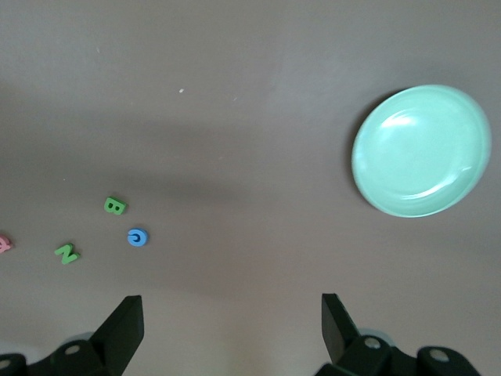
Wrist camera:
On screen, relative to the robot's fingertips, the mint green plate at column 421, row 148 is higher.
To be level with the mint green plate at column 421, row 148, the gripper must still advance 313 millimeters.
